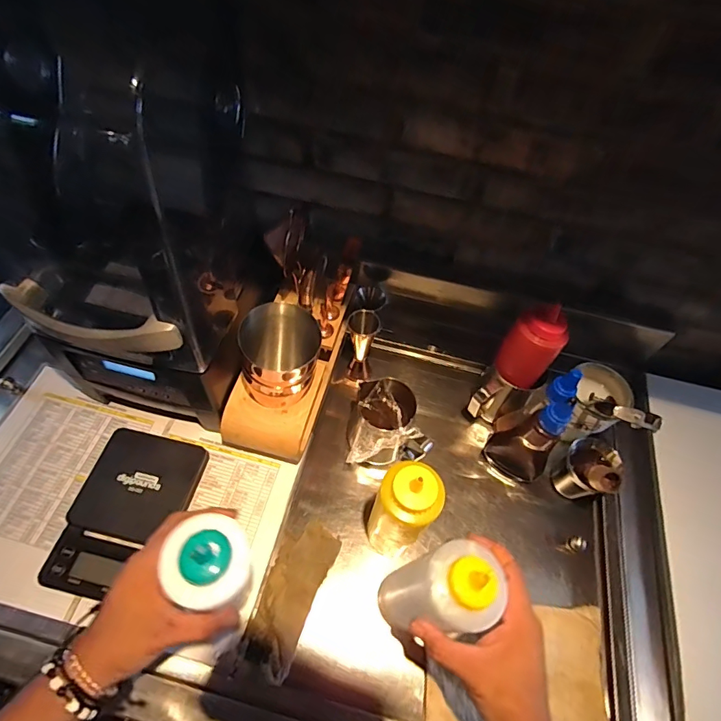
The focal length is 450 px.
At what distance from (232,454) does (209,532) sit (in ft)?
0.875

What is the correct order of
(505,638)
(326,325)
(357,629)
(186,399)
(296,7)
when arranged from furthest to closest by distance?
(357,629) → (326,325) → (186,399) → (296,7) → (505,638)

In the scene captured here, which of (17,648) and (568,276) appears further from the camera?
(568,276)

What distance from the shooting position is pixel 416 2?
17.91 inches

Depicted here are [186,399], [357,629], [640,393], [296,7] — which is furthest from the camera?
[357,629]

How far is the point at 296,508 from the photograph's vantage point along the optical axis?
602 millimetres

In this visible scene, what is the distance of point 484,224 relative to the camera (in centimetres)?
63.0

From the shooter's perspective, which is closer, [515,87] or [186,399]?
[515,87]

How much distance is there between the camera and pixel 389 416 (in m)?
0.557

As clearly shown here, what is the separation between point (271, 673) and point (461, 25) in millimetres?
705

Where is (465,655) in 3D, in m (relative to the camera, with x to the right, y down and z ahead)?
(0.089, 0.249, 0.376)

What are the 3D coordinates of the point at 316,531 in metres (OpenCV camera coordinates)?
(-0.055, 0.217, 0.565)

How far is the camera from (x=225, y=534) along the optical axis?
353mm

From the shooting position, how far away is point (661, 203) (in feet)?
1.854

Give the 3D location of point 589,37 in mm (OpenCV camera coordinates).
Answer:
(222, -313, 431)

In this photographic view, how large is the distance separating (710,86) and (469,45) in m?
0.252

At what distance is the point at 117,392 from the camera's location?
1.884 feet

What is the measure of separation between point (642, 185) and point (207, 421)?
2.099 feet

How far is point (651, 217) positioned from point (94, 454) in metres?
0.794

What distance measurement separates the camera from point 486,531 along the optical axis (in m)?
0.601

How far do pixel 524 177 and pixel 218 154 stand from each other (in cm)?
36.7

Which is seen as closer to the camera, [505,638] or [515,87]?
[505,638]

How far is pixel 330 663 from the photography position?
51.2cm
